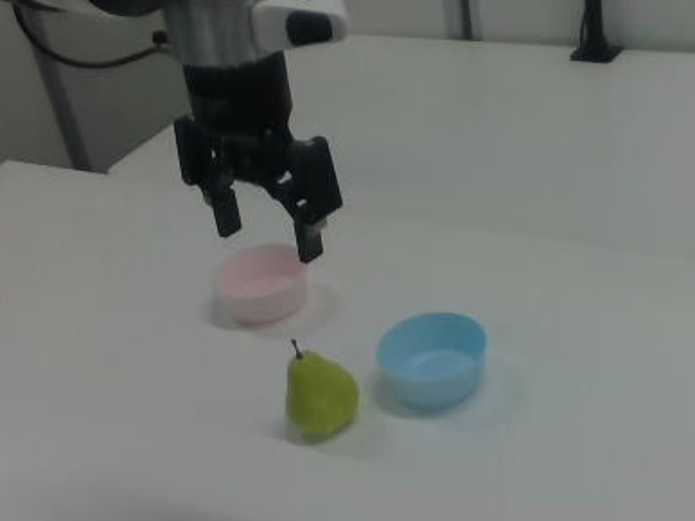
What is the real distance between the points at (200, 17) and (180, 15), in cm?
1.6
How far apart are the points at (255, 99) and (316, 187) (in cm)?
7.8
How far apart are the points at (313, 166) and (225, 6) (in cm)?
13.1
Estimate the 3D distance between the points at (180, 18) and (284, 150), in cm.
12.2
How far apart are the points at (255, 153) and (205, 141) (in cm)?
6.6
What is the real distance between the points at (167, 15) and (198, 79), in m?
0.050
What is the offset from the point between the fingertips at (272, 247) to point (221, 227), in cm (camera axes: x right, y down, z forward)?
-4.3, -1.7, 1.1
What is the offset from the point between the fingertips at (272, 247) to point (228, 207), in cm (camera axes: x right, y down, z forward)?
-3.8, -3.3, 1.1
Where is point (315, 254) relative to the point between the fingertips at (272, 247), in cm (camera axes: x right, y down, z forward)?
4.0, 0.7, -4.0
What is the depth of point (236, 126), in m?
0.801
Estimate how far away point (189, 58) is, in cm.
77.5
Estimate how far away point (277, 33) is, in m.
0.773
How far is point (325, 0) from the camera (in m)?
0.792
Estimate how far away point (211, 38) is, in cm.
76.1
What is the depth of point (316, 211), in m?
0.820
